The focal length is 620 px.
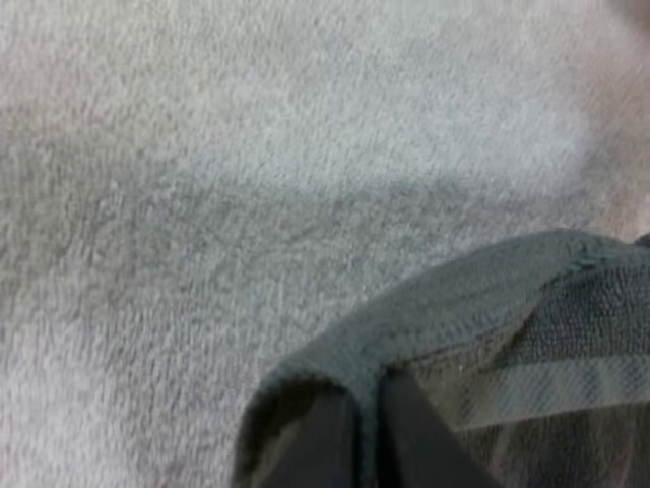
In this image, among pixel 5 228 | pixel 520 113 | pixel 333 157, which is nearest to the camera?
pixel 5 228

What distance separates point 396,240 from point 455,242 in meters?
0.03

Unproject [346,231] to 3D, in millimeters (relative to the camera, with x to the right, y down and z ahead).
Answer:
(3, -8, 218)

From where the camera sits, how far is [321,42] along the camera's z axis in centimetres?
20.5

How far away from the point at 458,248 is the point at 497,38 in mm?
85

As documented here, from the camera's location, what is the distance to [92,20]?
165 millimetres

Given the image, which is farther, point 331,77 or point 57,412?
point 331,77

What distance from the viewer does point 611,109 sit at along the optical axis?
0.29 m

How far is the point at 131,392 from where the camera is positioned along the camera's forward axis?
0.18 meters

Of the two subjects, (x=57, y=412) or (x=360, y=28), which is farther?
(x=360, y=28)

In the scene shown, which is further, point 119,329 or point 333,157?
point 333,157

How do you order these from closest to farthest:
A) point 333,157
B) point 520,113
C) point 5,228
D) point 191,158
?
point 5,228, point 191,158, point 333,157, point 520,113

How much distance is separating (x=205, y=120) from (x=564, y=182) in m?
0.17

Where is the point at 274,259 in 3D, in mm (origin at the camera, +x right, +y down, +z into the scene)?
(-21, 2, 203)

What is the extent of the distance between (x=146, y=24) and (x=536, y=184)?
0.568 feet

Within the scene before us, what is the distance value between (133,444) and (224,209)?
0.243 ft

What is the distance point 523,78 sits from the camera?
0.26 metres

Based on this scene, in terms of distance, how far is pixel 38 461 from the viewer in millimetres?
168

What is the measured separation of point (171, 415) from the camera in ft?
0.62

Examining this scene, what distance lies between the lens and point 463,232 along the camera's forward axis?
0.25 meters

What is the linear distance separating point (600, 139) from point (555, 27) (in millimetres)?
58

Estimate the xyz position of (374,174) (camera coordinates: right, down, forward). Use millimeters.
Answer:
(13, -29, 222)

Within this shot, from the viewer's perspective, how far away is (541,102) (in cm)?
26.7
